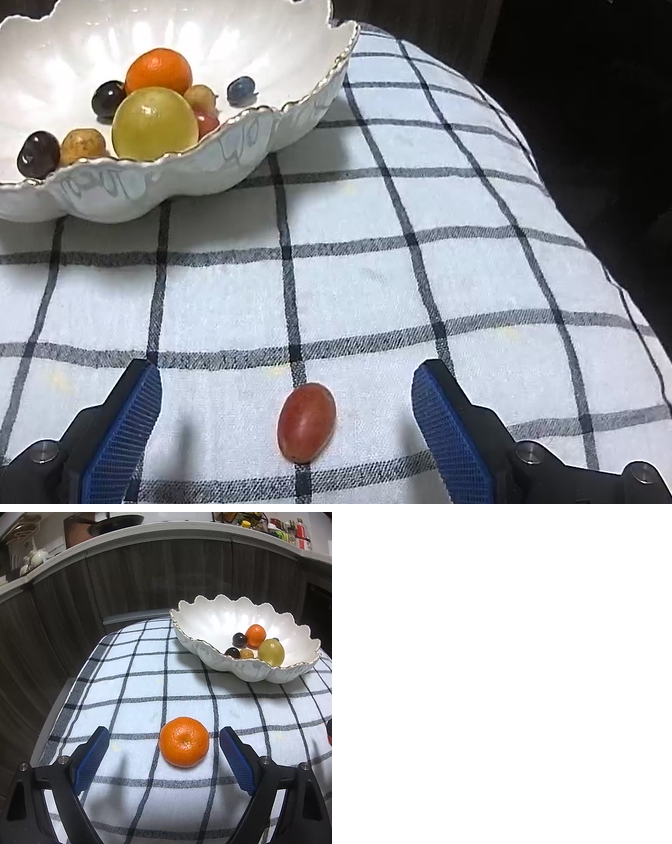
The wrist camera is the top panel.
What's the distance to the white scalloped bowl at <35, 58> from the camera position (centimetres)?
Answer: 28.2 centimetres
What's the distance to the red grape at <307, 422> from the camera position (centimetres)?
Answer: 13.5 centimetres
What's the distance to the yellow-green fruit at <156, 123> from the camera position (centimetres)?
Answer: 20.2 centimetres
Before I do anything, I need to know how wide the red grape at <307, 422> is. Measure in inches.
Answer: 0.8 inches
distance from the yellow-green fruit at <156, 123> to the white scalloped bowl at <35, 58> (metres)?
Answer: 0.183 metres
